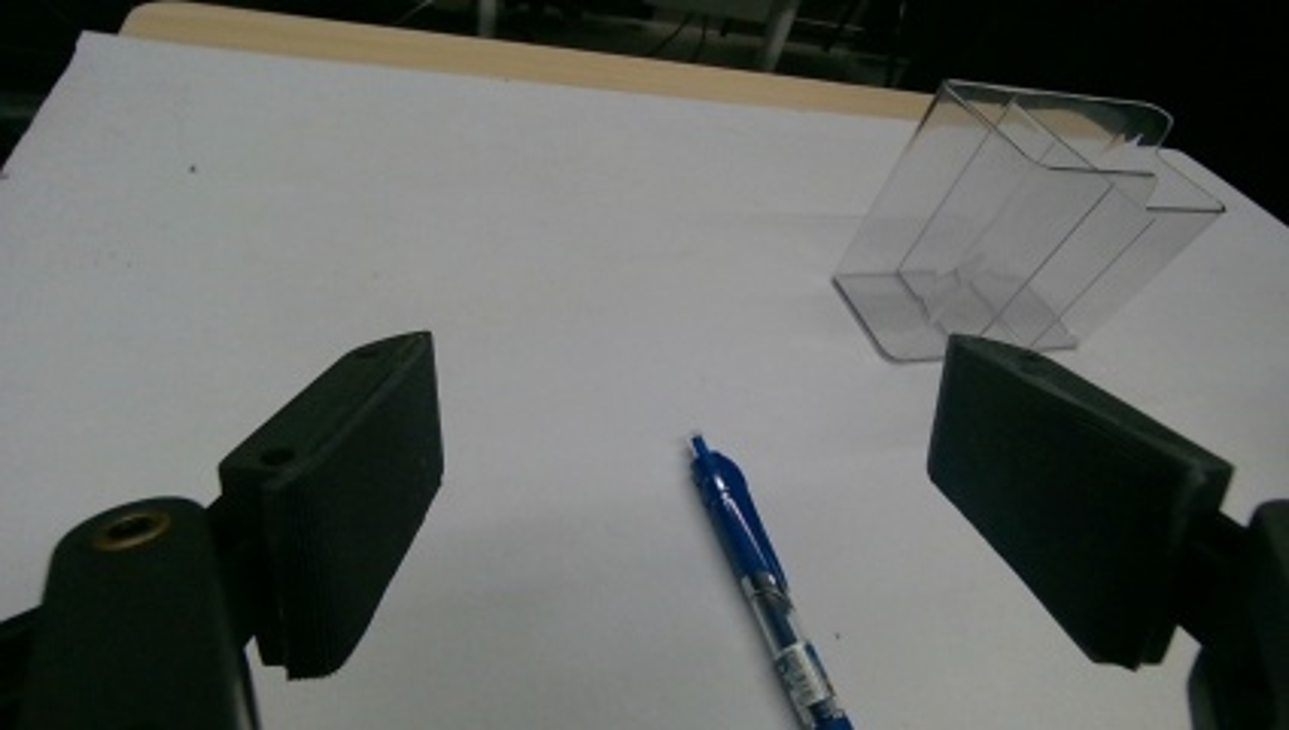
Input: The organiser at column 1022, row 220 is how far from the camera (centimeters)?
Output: approx. 23.8 centimeters
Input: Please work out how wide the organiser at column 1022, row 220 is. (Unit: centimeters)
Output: approx. 16.0 centimeters
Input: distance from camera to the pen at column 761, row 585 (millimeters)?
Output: approx. 198 millimeters
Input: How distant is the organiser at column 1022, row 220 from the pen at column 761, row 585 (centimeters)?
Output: approx. 16.2 centimeters
